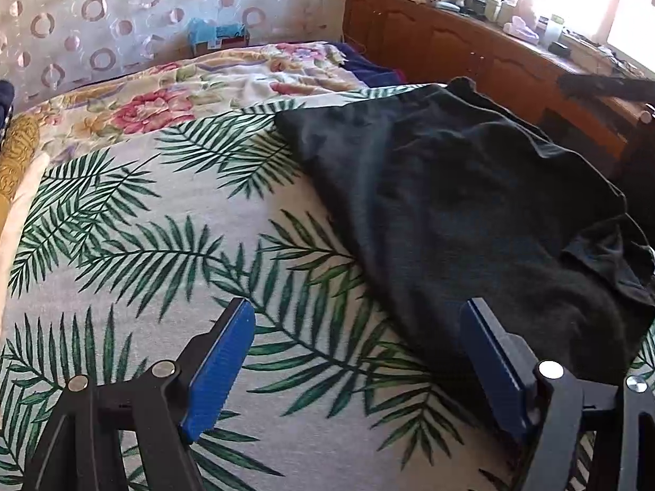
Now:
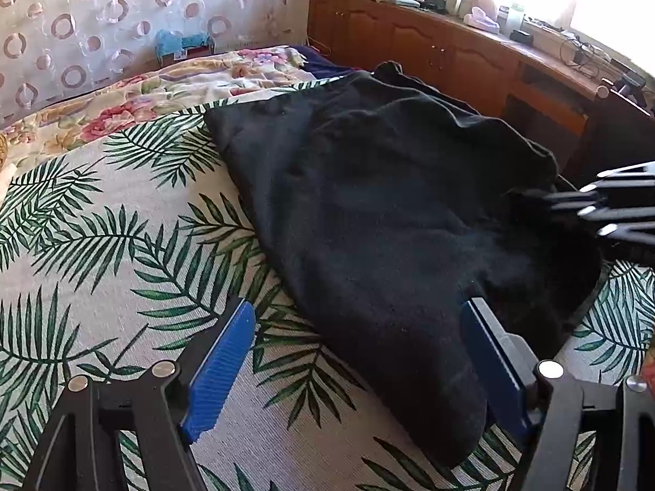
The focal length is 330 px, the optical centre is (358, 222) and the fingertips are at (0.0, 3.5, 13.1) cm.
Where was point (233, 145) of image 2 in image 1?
[319, 157]
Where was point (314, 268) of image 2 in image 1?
[421, 302]
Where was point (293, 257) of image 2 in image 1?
[399, 290]
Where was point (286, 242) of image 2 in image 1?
[390, 272]
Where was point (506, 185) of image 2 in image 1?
[587, 221]
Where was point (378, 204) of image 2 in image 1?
[475, 234]
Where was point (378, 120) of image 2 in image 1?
[469, 144]
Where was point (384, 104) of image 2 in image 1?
[471, 126]
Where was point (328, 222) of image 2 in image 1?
[429, 252]
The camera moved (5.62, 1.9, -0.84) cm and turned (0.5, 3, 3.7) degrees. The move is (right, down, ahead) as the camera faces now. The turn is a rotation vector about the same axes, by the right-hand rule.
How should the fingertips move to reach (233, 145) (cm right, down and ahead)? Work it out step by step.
Match in image 1: (319, 157)
Lens distortion: too large to triangulate
Depth by eye ≈ 26.8 cm
Right of the camera ≈ -11.0 cm
Down from the camera ≈ -6.8 cm
From the fingertips = (right, down, depth) - fingertips = (-11.0, -6.8, 26.8) - (0.0, 3.5, 13.1) = (-11.0, -10.3, 13.7) cm
Would closing now pinch that exact spot? no
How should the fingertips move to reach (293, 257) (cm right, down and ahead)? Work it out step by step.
Match in image 1: (399, 290)
Lens distortion: small
Corrected for the turn = (399, 290) rotated by (-0.5, -3, -3.7) degrees = (386, 290)
Disparity in x = 386 - 293 = 93 px
Pixels from centre = 386 - 358 = 28 px
Depth = (focal length × move right - pixels from centre × move ahead) / disparity = (330 × 5.62 - 28 × (-0.84)) / 93 = (1854.6 - (-23.52)) / 93 = 1878.12 / 93 = 20.2 cm
Right of the camera = (x - centre x) × depth / focal length = (293 - 358) × 20.2 / 330 = -4.0 cm
Down from the camera = (y - centre y) × depth / focal length = (257 - 222) × 20.2 / 330 = 2.1 cm
From the fingertips = (right, down, depth) - fingertips = (-4.0, 2.1, 20.2) - (0.0, 3.5, 13.1) = (-4.0, -1.4, 7.1) cm
Would closing now pinch that exact spot? no
